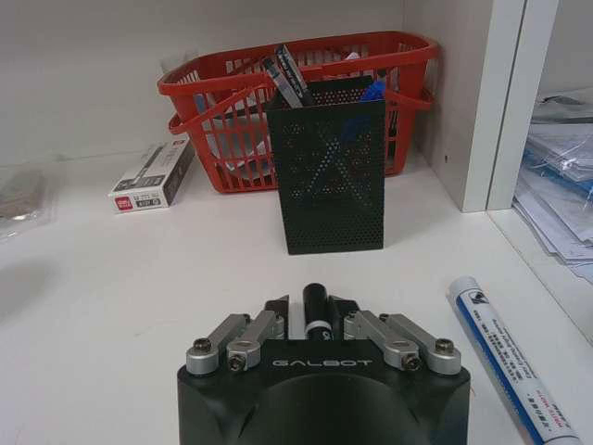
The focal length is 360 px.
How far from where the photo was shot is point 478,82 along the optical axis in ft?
0.79

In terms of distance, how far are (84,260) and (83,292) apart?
0.05m

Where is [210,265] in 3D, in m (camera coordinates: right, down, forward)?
(-0.062, 0.031, 0.278)

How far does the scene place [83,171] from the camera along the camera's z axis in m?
0.49

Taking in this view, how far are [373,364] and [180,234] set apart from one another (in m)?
0.24

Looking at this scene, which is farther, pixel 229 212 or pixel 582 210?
pixel 229 212

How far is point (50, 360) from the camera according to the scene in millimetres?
218

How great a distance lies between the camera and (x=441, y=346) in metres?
0.12

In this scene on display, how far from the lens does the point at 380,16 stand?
42.4cm

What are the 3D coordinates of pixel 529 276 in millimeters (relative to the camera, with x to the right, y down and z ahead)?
(150, 33, 226)

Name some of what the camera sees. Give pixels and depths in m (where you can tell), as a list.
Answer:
- black pen cup (333, 174): 0.237 m
- black marker (315, 310)
- red basket (213, 94): 0.302 m
- white-and-blue marker (500, 352): 0.169 m

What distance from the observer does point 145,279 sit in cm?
27.3

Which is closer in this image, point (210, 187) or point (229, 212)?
point (229, 212)

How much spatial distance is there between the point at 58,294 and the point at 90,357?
82 millimetres

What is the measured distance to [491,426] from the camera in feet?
0.51

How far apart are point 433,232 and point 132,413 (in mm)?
231

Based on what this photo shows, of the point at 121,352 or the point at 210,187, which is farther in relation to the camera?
the point at 210,187

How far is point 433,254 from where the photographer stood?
256mm
